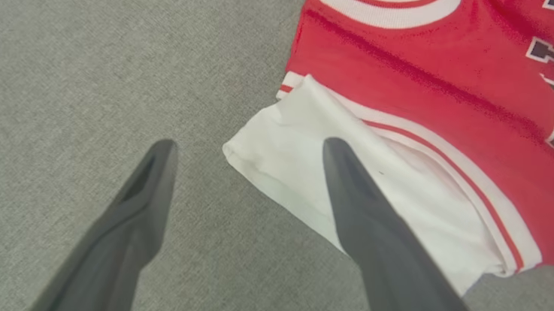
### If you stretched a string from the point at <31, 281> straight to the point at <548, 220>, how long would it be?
Around 27.2 centimetres

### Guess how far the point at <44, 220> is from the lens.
Around 20.3 centimetres

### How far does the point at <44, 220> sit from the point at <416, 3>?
Around 24.4 centimetres

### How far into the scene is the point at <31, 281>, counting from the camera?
Around 19.6 centimetres

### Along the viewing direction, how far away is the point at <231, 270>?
Around 19.5 centimetres

